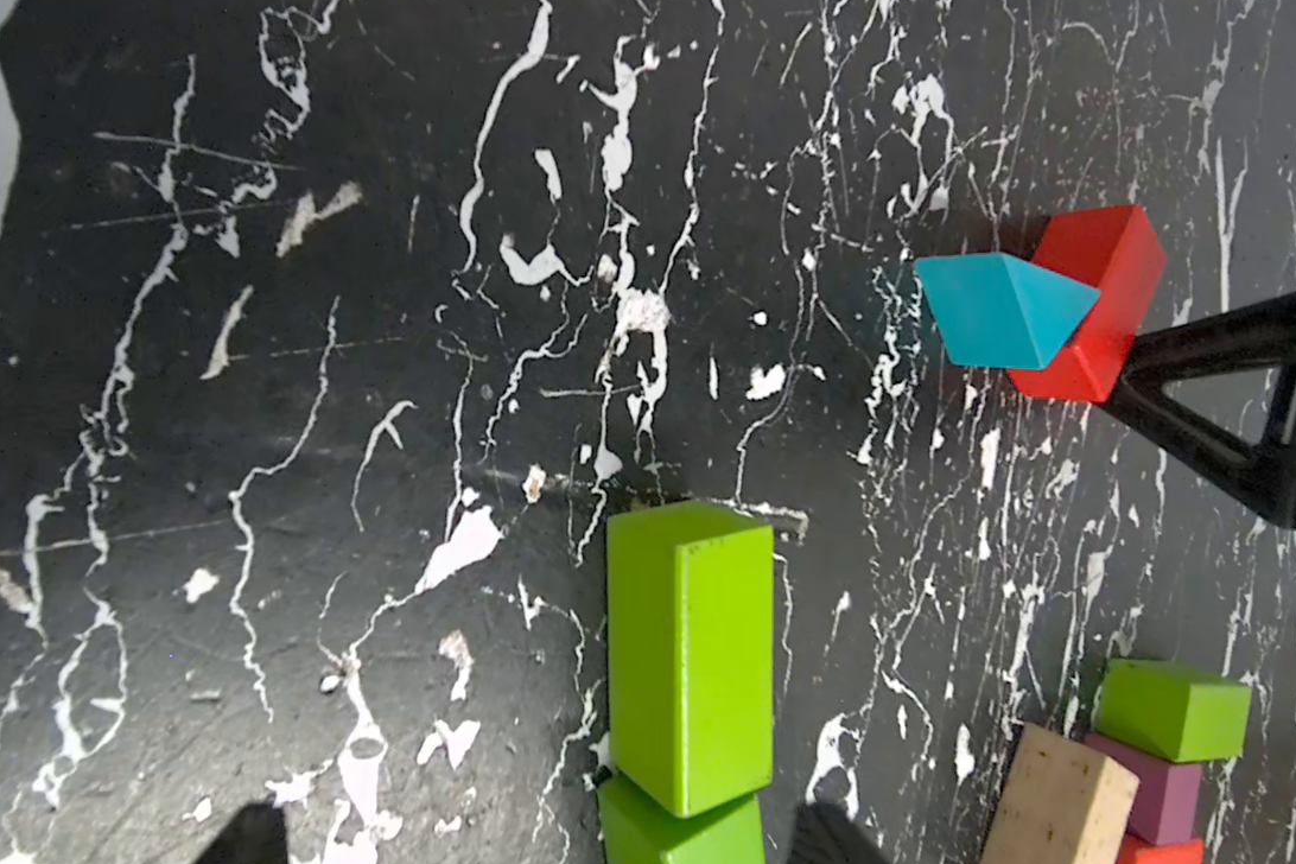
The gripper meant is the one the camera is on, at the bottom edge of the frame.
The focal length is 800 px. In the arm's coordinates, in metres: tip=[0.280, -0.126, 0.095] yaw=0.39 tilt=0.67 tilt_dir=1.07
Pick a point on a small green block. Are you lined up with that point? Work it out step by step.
Small green block: pixel (1174, 712)
Spot straight below the gripper: (333, 634)
Offset right in the image ≈ 0.314 m
Offset up in the image ≈ -0.077 m
Image right, in the arm's axes = (cos(yaw), sin(yaw)) = (cos(0.39), sin(0.39)) = (0.925, 0.380)
Image up, in the arm's axes = (-sin(yaw), cos(yaw)) = (-0.380, 0.925)
Move = offset right × image right + offset up × image up = 0.314 × (0.925, 0.380) + (-0.077) × (-0.380, 0.925) = (0.320, 0.048) m
Target = tip + move = (0.280, -0.126) + (0.320, 0.048) = (0.600, -0.078) m
Length of the move = √(0.320² + 0.048²) = 0.324 m
Lined up (within 0.02 m)? 0.324 ≥ 0.02, so no
